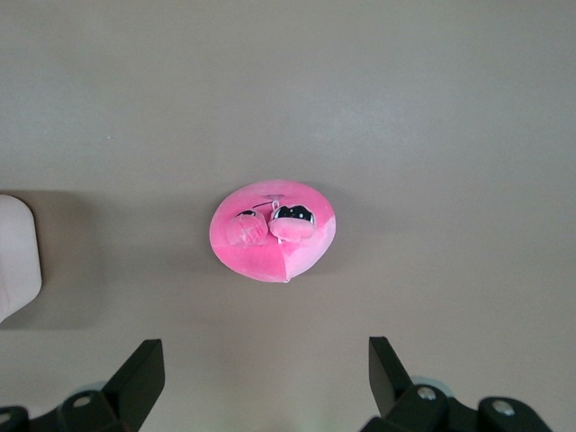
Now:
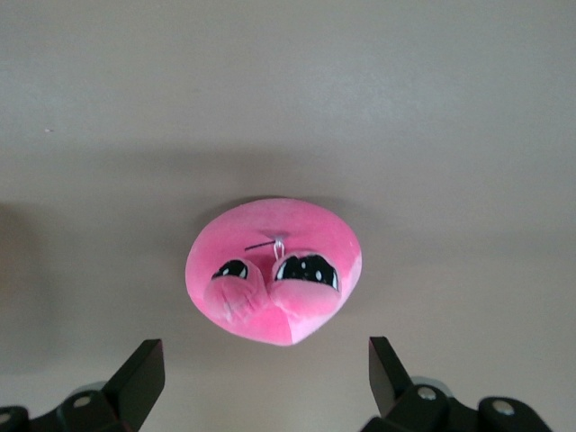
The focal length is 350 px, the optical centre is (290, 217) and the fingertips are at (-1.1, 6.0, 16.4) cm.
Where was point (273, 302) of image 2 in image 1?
[272, 233]
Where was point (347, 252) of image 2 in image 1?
[323, 212]
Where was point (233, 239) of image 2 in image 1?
[244, 202]
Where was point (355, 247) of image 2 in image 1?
[329, 210]
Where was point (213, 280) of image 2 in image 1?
[233, 219]
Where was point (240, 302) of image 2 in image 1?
[251, 228]
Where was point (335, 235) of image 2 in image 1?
[315, 200]
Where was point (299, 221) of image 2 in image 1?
[289, 190]
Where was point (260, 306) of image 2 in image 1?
[265, 232]
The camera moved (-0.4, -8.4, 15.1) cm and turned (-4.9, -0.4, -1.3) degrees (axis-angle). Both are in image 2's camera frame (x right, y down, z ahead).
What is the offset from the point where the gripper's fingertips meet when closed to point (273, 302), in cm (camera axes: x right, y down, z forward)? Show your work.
In image 1: (272, 233)
Lens distortion: small
Without the rotation = (272, 233) rotated by (4.9, 0.4, 1.3) degrees = (274, 203)
Parallax in y = 203 − 302 = -99 px
Pixels from centre = 203 − 217 = -14 px
Depth = (focal length × move down − pixels from centre × move ahead) / parallax = (350 × (-8.4) − (-14) × 15.1) / (-99) = (-2940 − (-211.4)) / (-99) = -2728.6 / (-99) = 27.6 cm
Right of the camera = (x − centre x) × depth / focal length = (273 − 290) × 27.6 / 350 = -1.3 cm
Down from the camera = (y − centre y) × depth / focal length = (302 − 217) × 27.6 / 350 = 6.7 cm
Offset = (right, down, depth) − fingertips = (-1.3, 6.7, 27.6) − (-1.1, 6.0, 16.4) = (-0.2, 0.7, 11.2) cm
Would closing now pinch that exact spot? no
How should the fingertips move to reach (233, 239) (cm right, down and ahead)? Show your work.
In image 1: (244, 202)
Lens distortion: small
Without the rotation = (244, 202) rotated by (4.9, 0.4, 1.3) degrees = (247, 171)
Parallax in y = 171 − 239 = -68 px
Pixels from centre = 171 − 217 = -46 px
Depth = (focal length × move down − pixels from centre × move ahead) / parallax = (350 × (-8.4) − (-46) × 15.1) / (-68) = (-2940 − (-694.6)) / (-68) = -2245.4 / (-68) = 33.0 cm
Right of the camera = (x − centre x) × depth / focal length = (233 − 290) × 33.0 / 350 = -5.4 cm
Down from the camera = (y − centre y) × depth / focal length = (239 − 217) × 33.0 / 350 = 2.1 cm
Offset = (right, down, depth) − fingertips = (-5.4, 2.1, 33.0) − (-1.1, 6.0, 16.4) = (-4.3, -3.9, 16.6) cm
Would closing now pinch that exact spot? no
